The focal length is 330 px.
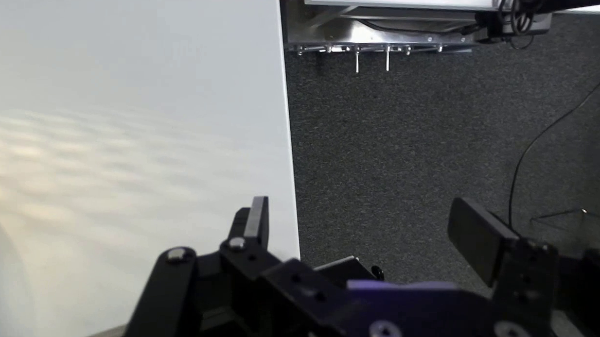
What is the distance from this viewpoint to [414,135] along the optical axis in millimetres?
1601

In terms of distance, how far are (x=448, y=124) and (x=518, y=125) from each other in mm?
500

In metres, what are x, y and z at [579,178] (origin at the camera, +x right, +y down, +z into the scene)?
(1.760, 0.063, 2.140)

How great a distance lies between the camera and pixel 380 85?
58.17 inches

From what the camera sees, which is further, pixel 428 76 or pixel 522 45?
pixel 522 45

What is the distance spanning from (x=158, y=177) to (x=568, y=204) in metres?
2.596

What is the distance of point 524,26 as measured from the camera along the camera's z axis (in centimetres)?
64.4

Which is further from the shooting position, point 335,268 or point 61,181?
point 335,268

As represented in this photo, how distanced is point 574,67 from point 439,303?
2.463 metres

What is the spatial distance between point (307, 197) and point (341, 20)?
746mm

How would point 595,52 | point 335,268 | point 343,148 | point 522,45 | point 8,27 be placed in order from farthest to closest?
point 595,52, point 522,45, point 343,148, point 335,268, point 8,27

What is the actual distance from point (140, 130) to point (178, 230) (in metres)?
0.106

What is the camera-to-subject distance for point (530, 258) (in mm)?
101

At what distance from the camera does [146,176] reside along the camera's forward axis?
317mm

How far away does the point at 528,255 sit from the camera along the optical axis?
103 mm

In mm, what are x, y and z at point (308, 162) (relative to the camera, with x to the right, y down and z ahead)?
(34, -24, 1430)

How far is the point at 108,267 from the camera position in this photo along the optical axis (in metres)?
0.321

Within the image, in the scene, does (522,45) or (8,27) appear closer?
(8,27)

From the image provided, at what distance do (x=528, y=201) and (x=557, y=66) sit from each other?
0.772m

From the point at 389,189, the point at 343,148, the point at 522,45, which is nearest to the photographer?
the point at 343,148

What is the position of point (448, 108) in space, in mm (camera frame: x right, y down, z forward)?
(722, -296, 1643)

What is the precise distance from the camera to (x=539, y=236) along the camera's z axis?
211.4 cm

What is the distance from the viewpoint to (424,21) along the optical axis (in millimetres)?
1076
